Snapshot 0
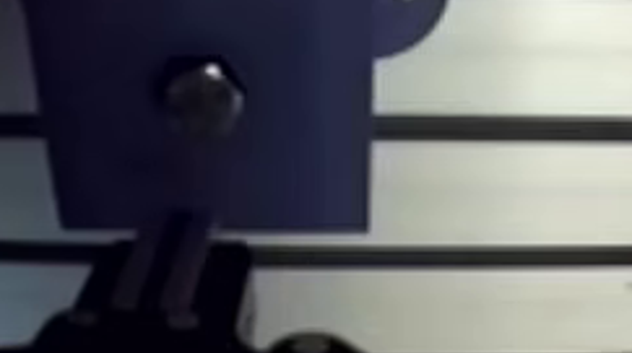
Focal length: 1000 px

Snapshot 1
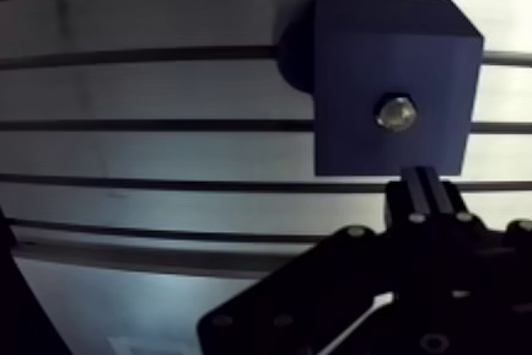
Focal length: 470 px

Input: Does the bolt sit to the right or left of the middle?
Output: right
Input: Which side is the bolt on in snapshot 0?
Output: left
